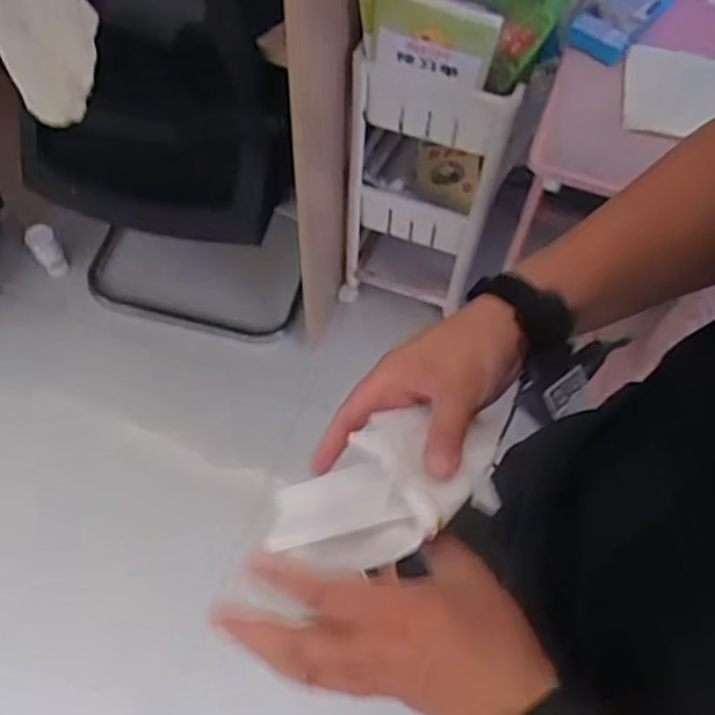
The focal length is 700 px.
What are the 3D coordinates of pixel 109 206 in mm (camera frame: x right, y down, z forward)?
(-458, -280, 1296)

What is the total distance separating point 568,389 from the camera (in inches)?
19.25

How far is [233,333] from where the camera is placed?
5.564 feet

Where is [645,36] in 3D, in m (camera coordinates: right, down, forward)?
(0.441, -0.490, 1.061)

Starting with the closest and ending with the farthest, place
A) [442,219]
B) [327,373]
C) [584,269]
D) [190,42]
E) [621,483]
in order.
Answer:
[584,269] → [621,483] → [190,42] → [442,219] → [327,373]

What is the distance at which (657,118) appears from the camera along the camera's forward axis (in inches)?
39.43

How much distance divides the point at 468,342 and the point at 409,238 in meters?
1.072

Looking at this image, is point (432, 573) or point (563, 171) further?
point (563, 171)

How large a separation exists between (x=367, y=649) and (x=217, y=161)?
1.032 metres

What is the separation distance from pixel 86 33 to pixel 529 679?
3.133 feet

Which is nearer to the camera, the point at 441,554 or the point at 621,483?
the point at 441,554

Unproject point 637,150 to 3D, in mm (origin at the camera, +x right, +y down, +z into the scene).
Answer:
(395, -292, 978)

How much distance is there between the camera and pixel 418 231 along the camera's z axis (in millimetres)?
1465

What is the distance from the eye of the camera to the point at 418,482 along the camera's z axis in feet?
1.401

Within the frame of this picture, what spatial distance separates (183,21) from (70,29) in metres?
0.196

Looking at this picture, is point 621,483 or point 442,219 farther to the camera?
point 442,219

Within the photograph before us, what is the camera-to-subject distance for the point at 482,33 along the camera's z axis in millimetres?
1004

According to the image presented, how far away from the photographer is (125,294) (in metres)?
1.751

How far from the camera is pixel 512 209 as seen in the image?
63.80 inches

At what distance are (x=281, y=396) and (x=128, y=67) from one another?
0.882 meters

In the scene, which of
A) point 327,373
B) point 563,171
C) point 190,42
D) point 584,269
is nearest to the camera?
point 584,269

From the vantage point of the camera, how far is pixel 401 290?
1678 mm

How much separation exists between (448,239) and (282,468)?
29.98 inches
